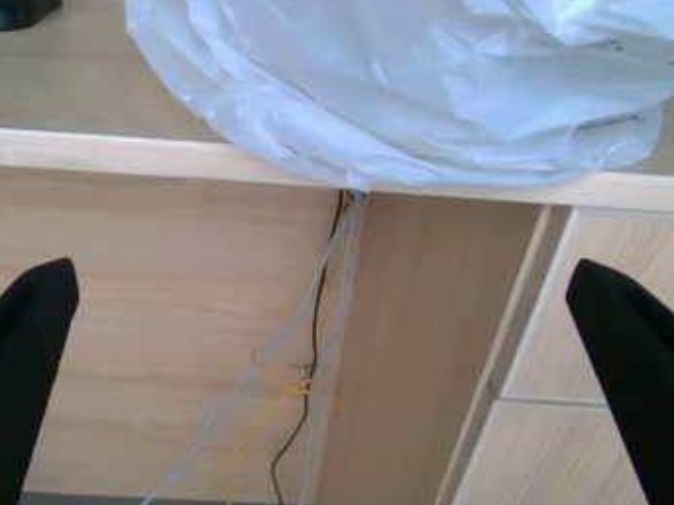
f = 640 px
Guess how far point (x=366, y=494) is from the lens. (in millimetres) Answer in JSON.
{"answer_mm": 700}
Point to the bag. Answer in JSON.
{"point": [478, 48]}
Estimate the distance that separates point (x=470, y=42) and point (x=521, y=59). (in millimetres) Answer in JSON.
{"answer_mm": 18}
